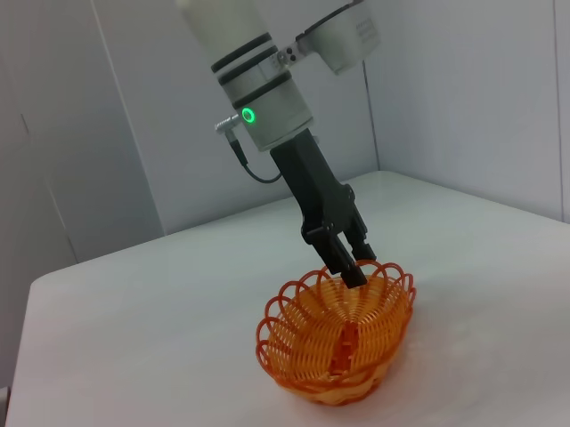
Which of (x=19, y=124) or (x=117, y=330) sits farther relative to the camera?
(x=19, y=124)

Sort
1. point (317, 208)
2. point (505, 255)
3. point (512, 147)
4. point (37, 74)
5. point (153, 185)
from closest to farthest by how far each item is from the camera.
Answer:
point (317, 208) → point (505, 255) → point (512, 147) → point (153, 185) → point (37, 74)

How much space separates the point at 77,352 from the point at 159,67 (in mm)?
448

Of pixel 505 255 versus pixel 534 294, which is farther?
pixel 505 255

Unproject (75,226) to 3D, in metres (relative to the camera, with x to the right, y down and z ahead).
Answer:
(-0.487, 0.026, 1.228)

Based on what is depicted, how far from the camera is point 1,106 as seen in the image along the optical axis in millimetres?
1102

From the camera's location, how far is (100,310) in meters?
0.651

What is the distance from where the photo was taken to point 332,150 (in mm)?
947

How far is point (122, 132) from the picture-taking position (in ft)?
3.887

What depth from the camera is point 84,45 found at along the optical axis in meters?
1.110

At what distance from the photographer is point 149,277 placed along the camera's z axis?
0.716 m

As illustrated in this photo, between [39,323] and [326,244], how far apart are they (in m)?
0.404

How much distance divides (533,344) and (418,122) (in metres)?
0.470

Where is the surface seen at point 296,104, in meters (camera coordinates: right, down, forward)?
(0.004, -0.085, 0.416)

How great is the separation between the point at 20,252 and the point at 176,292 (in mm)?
723

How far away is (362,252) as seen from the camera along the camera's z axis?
50.7cm

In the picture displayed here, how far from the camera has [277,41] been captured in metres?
0.864

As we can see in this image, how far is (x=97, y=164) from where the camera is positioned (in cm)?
119.3

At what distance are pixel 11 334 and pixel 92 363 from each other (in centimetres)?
84.7

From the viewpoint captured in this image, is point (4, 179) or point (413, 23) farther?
point (4, 179)

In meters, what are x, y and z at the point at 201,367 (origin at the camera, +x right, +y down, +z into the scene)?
(-0.080, 0.138, 0.486)

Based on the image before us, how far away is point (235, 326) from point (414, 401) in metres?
0.214

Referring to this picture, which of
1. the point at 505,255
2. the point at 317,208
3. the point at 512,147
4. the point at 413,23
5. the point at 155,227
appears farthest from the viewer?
the point at 155,227
